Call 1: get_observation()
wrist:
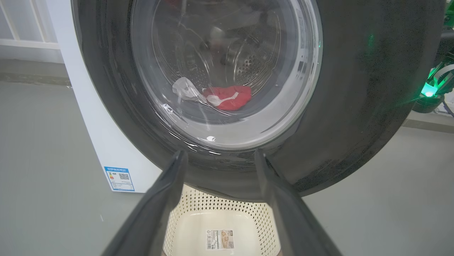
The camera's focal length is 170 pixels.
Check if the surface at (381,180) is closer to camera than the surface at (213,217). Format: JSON {"answer": false}
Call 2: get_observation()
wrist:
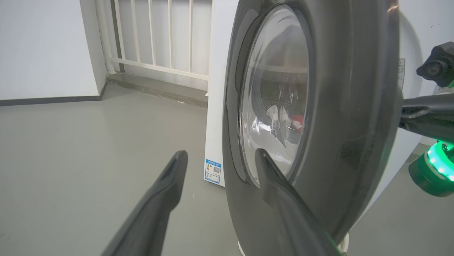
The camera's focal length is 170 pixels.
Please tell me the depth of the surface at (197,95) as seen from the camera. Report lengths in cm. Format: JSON {"answer_cm": 135.1}
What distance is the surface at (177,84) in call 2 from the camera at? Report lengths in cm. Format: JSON {"answer_cm": 148.7}
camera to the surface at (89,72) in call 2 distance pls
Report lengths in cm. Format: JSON {"answer_cm": 108.3}
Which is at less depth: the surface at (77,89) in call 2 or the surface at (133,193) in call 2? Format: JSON {"answer": "surface at (133,193) in call 2"}
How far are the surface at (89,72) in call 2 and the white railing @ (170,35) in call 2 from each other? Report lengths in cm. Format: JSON {"answer_cm": 59.7}
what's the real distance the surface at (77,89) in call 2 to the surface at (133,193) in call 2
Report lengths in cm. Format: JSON {"answer_cm": 96.6}
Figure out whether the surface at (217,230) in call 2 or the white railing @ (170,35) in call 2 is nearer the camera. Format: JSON {"answer": "surface at (217,230) in call 2"}
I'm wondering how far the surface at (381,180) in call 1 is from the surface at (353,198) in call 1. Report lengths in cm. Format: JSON {"answer_cm": 31.4}
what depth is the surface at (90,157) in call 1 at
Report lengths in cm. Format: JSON {"answer_cm": 60.4}
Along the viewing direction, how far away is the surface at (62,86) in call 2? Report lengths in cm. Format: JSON {"answer_cm": 105.8}
